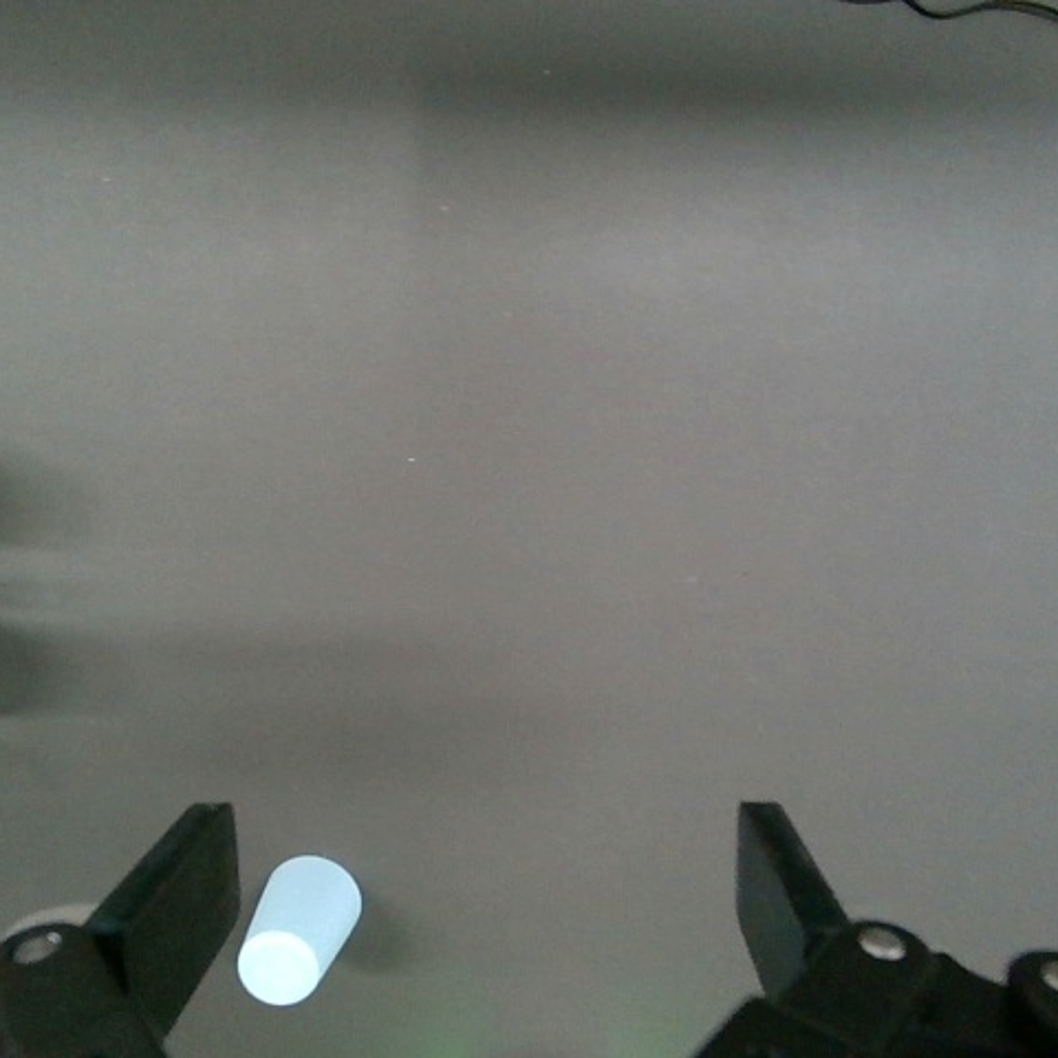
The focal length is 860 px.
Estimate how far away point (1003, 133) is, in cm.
54.4
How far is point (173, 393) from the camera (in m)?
0.597
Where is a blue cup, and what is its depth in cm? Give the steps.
Location: (298, 931)
Edges: (255, 911), (337, 952)
Size in pixels = sqrt((337 - 255)**2 + (952 - 911)**2) = 92 px
Physical size ~ 6.6 cm
Depth = focal length * physical size / size in pixels = 860 * 6.6 / 92 = 61.7 cm
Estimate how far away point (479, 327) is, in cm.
57.9
